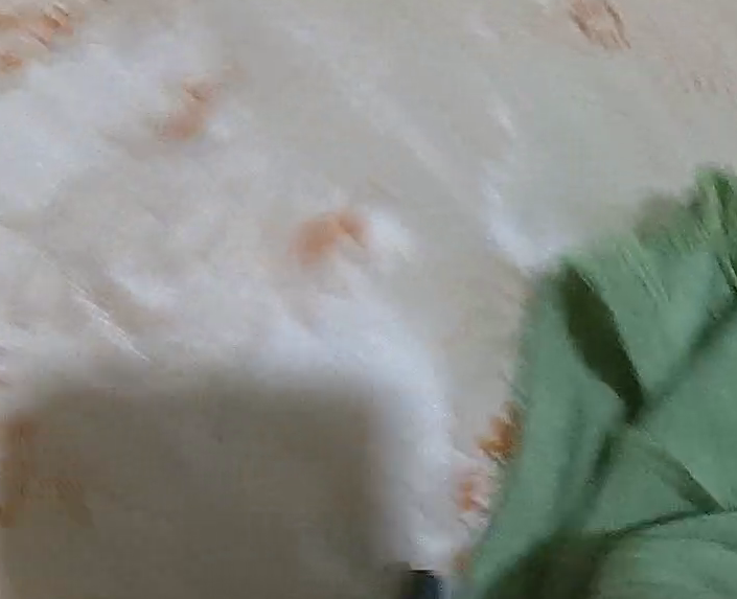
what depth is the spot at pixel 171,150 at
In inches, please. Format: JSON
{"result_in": 6}
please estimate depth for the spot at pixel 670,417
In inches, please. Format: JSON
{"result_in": 5}
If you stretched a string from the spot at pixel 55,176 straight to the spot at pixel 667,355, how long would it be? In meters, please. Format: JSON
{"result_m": 0.12}
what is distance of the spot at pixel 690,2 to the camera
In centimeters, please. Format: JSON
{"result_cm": 22}
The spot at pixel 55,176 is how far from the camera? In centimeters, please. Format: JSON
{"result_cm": 14}
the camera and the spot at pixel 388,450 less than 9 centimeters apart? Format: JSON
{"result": false}
